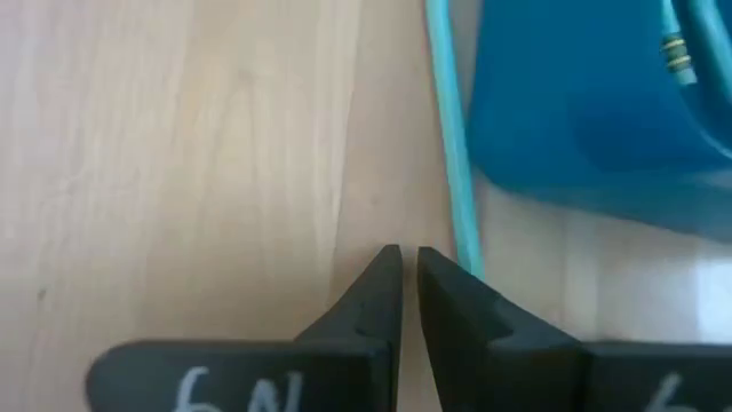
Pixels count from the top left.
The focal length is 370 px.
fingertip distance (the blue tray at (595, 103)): 0.063 metres
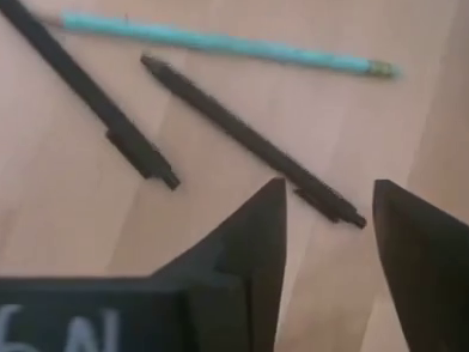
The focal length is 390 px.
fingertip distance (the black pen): 0.094 metres
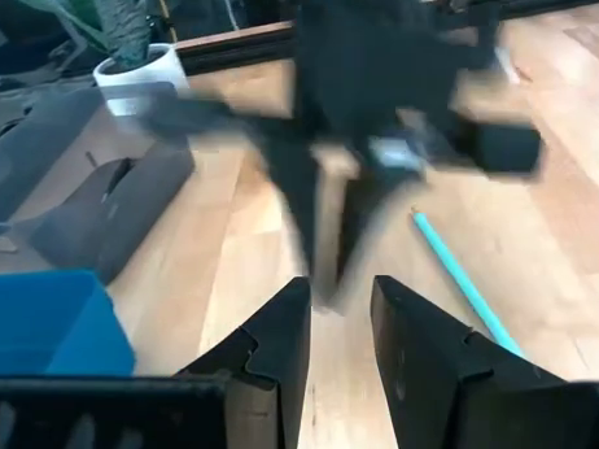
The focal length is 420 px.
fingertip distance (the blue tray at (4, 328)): 0.272 metres
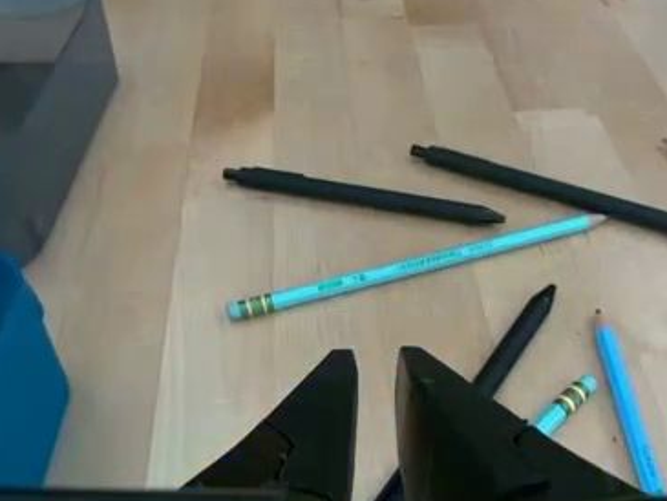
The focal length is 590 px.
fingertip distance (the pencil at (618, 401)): 0.164 metres
